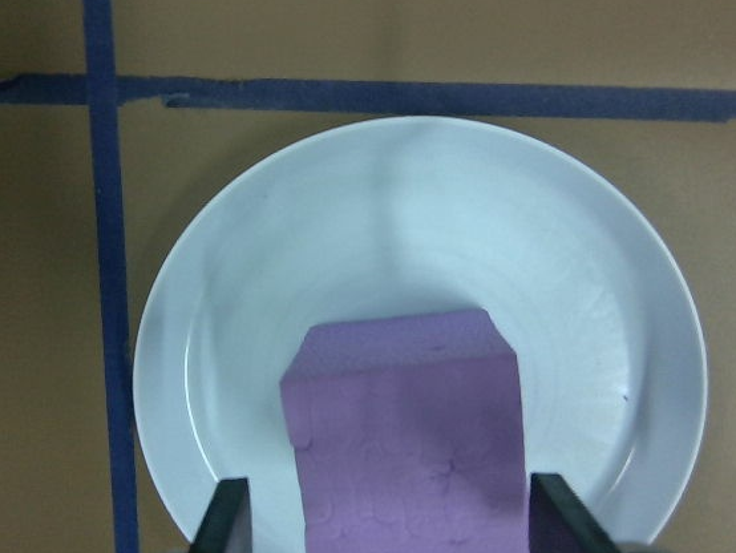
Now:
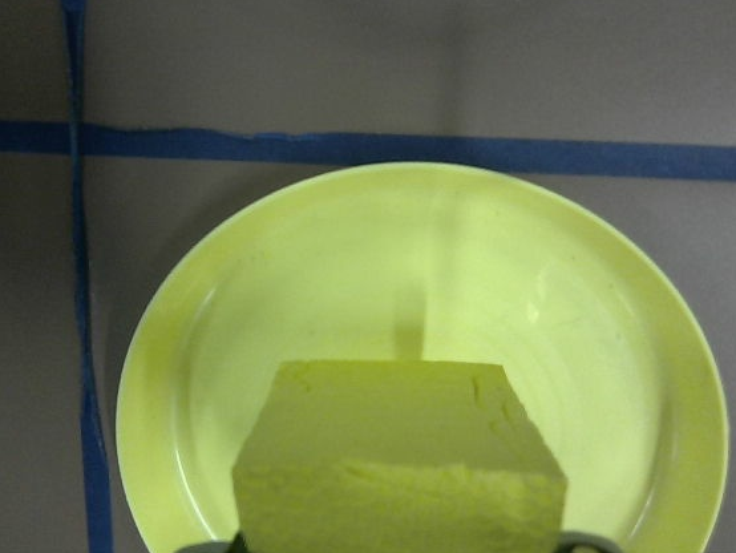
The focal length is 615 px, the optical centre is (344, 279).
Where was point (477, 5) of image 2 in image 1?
out of view
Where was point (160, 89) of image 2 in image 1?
out of view
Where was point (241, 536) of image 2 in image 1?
on the gripper
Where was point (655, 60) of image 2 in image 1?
out of view
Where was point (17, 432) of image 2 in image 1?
out of view
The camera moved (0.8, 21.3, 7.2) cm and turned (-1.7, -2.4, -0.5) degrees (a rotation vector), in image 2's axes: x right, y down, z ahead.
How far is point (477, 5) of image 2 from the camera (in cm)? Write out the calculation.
Match in image 1: out of view, so can't triangulate
Depth by eye ≈ 18.2 cm
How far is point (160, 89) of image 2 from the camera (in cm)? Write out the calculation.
Match in image 1: out of view, so can't triangulate
Depth by eye ≈ 19.6 cm
